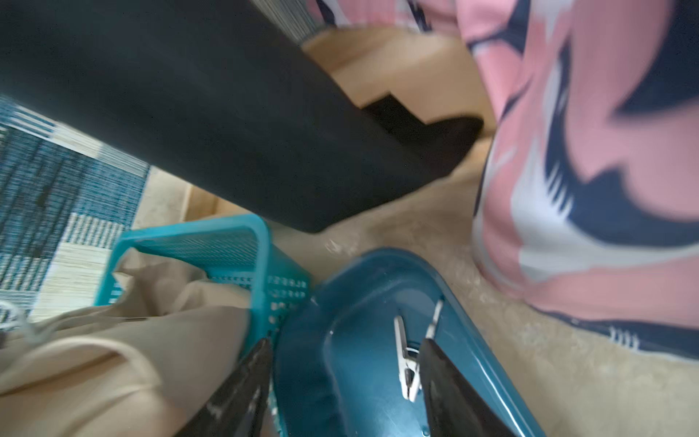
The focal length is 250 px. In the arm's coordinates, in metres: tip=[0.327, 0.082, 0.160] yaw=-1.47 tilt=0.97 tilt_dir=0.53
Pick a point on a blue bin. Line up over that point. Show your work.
Blue bin: pixel (370, 272)
Going straight down, the gripper lands at: (434, 339)
Gap right in the image: about -0.040 m
Gap up in the image: about 0.050 m
Image right, in the arm's axes = (cos(yaw), sin(yaw)) = (cos(-1.47), sin(-1.47)) = (0.101, -0.995)
Image up, in the arm's axes = (-sin(yaw), cos(yaw)) = (0.995, 0.101)
Move = gap right * image right + gap up * image up = -0.040 * (0.101, -0.995) + 0.050 * (0.995, 0.101) = (0.046, 0.045) m
Target = tip + move = (0.327, 0.082) + (0.046, 0.045) = (0.373, 0.127) m
Length of the move = sqrt(0.046^2 + 0.045^2) = 0.064 m
Lined up before moving (within 0.02 m)? 0.064 >= 0.02, so no
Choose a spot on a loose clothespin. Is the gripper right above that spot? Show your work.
Loose clothespin: pixel (406, 359)
Going straight down, the gripper lands at: (434, 339)
Gap right in the image: about -0.025 m
Gap up in the image: about -0.016 m
Image right, in the arm's axes = (cos(yaw), sin(yaw)) = (cos(-1.47), sin(-1.47)) = (0.101, -0.995)
Image up, in the arm's axes = (-sin(yaw), cos(yaw)) = (0.995, 0.101)
Move = gap right * image right + gap up * image up = -0.025 * (0.101, -0.995) + (-0.016) * (0.995, 0.101) = (-0.018, 0.023) m
Target = tip + move = (0.327, 0.082) + (-0.018, 0.023) = (0.309, 0.105) m
Length of the move = sqrt((-0.018)^2 + 0.023^2) = 0.029 m
Lined up (within 0.02 m)? 0.029 >= 0.02, so no
